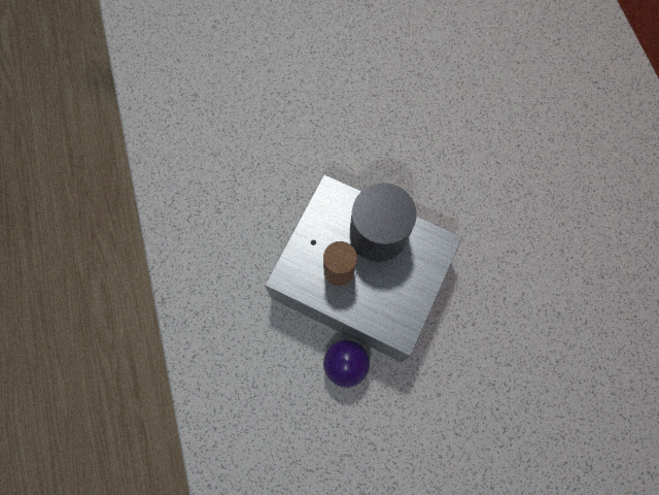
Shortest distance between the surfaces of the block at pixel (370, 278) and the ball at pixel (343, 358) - 0.2 inches
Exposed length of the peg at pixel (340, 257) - 1.7 inches
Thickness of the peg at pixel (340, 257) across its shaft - 1.1 inches
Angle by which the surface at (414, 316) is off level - 0 deg
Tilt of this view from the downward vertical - 17 deg
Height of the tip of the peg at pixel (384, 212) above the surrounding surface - 2.1 inches
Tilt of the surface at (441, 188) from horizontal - 0 deg
